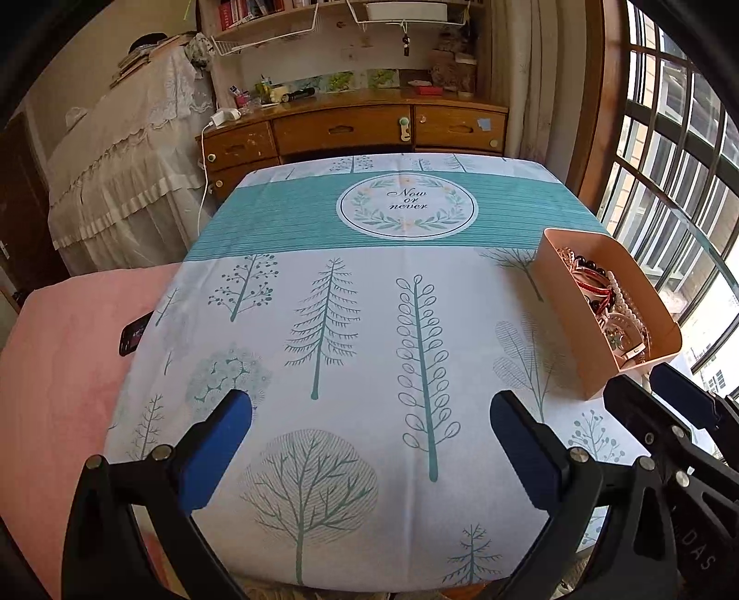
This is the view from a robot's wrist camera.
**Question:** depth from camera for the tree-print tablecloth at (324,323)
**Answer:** Roughly 25.7 centimeters.

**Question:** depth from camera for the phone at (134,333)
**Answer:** Roughly 45.2 centimeters.

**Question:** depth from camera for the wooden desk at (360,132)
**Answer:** Roughly 84.2 centimeters.

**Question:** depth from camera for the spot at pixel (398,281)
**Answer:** Roughly 28.2 centimeters.

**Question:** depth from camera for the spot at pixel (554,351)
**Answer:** Roughly 21.3 centimeters.

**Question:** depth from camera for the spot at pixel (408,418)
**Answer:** Roughly 19.4 centimeters.

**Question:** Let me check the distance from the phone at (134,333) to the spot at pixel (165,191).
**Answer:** Just about 78.5 centimeters.

